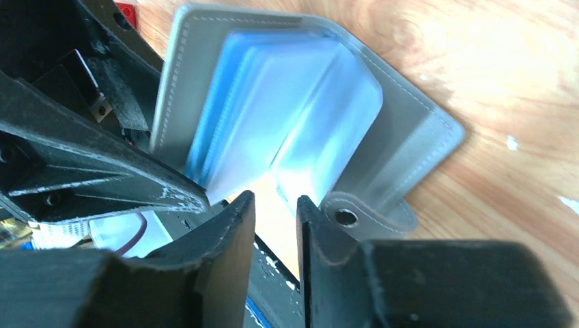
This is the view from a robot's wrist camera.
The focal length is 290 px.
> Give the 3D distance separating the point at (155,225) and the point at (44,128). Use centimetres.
Approximately 31cm.
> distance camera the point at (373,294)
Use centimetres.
Approximately 3cm.
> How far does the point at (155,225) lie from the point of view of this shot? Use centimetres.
Approximately 39cm.
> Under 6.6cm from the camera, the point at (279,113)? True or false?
False.
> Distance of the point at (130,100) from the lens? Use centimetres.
Approximately 16cm.
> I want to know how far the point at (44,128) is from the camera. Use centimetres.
Approximately 10cm.
